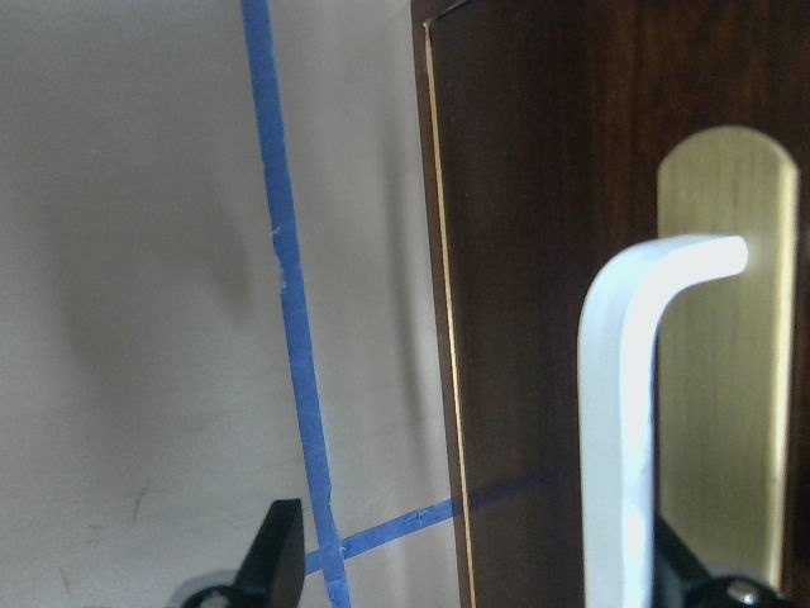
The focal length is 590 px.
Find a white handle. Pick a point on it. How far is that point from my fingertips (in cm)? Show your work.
Where the fingertips would meet: pixel (454, 517), depth ~ 16.0 cm
White handle: pixel (619, 419), depth ~ 11.7 cm
Forward = object depth - fingertip depth = 11.7 - 16.0 = -4.3 cm
Right of the fingertips ~ 3.0 cm
Down from the fingertips ~ -3.5 cm
Distance = sqrt(forward**2 + right**2 + down**2) = sqrt((-4.3)**2 + 3.0**2 + (-3.5)**2) = 6.3 cm
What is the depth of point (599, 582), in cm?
12.8
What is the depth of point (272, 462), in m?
0.248
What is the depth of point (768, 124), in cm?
11.8
